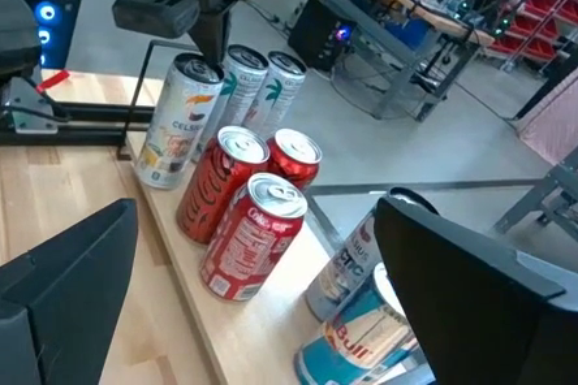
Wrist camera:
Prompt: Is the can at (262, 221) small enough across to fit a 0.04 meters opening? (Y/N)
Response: N.

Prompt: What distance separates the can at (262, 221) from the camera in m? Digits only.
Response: 0.354

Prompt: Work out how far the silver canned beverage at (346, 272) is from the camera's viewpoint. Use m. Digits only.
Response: 0.404

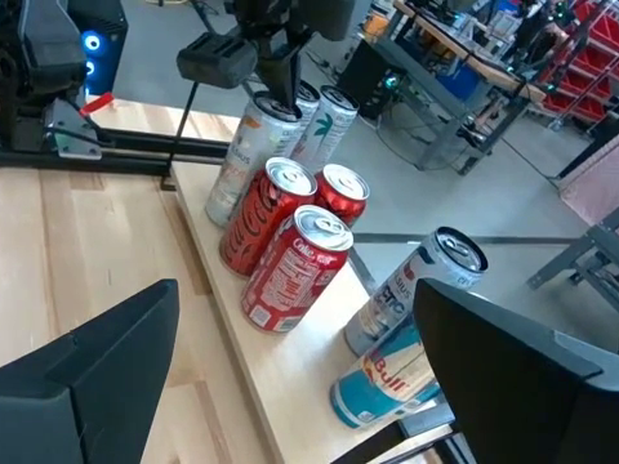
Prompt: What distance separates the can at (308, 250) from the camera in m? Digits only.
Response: 0.346

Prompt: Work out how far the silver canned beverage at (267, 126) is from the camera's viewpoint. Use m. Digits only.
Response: 0.412

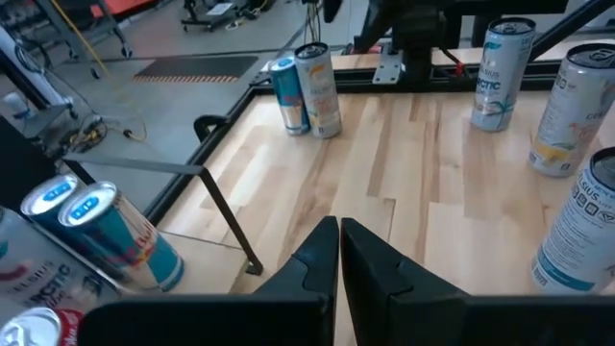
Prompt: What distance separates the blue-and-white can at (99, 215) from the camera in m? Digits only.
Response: 0.268

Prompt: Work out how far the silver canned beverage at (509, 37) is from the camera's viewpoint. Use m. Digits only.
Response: 0.398

